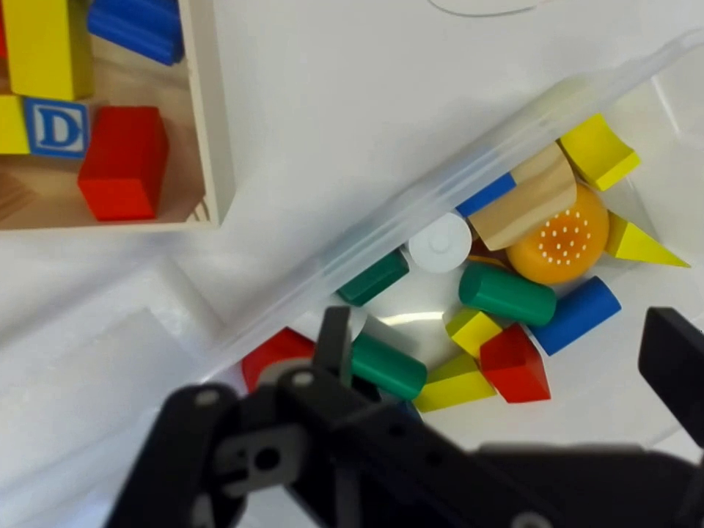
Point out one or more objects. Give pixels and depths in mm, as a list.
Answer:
- likely green block (507,292): 352 mm

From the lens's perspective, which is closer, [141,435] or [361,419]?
[361,419]

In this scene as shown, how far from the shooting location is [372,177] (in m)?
0.347

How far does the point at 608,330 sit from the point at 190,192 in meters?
0.314

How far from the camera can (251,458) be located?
0.114 m

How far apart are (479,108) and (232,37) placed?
0.152 meters

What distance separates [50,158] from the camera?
0.326 meters

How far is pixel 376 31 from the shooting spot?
0.314 m

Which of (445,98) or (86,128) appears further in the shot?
(445,98)

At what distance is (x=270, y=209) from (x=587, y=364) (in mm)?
269

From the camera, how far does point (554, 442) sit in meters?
0.432

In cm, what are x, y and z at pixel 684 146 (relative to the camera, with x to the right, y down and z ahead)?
(19.1, -6.8, 29.5)

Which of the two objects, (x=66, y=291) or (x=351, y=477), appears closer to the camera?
(x=351, y=477)

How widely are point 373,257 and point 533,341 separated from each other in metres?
0.207

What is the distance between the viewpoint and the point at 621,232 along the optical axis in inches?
13.53

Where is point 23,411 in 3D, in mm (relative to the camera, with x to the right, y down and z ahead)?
(-218, 98, 376)

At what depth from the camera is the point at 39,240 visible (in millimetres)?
351

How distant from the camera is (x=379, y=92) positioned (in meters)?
0.327
